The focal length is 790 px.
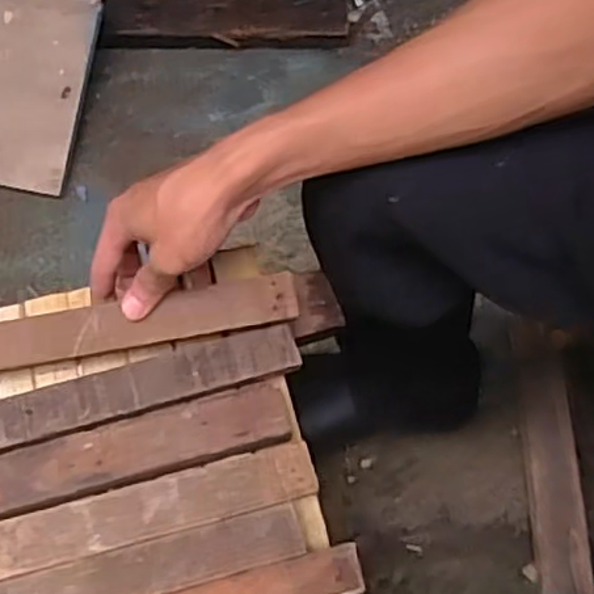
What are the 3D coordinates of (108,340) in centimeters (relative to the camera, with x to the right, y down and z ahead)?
(-11.9, 2.7, 49.7)

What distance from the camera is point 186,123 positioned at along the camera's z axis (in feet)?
3.279

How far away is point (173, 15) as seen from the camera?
3.358 feet

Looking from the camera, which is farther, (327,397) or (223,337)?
(327,397)

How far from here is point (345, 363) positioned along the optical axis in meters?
0.783

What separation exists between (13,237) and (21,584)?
57.2cm

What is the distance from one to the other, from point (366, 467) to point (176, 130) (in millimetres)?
466

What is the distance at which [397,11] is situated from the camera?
1.086 m

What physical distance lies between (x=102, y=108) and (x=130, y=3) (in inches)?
5.82

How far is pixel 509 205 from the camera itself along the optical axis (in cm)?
45.9

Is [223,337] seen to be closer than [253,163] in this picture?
No

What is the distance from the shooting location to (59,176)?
954 millimetres

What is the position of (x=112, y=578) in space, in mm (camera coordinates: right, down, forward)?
(-108, 163, 467)

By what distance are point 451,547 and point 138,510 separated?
50.6cm

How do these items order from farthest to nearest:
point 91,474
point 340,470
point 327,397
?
point 340,470
point 327,397
point 91,474

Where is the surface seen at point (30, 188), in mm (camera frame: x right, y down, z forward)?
(-327, -134, 952)

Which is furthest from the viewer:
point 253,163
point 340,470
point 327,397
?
point 340,470

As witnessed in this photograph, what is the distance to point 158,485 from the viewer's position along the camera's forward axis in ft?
1.589

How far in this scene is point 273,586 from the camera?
1.551ft

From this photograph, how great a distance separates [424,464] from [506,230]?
49.6 centimetres

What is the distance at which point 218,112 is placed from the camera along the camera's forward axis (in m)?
1.013

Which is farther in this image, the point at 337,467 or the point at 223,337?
the point at 337,467

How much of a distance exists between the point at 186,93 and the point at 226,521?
66.5cm
